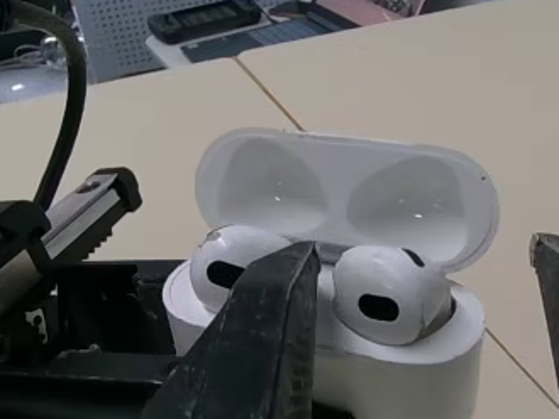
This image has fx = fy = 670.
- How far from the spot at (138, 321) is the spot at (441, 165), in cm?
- 7.4 cm
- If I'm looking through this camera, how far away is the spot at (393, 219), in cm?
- 11.7 cm
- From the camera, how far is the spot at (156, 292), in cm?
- 14.0 cm
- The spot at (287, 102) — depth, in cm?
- 60.7 cm
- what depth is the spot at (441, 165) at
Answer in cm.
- 11.3 cm
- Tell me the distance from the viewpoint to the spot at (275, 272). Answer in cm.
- 8.6 cm
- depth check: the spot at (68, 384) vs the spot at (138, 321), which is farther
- The spot at (138, 321)
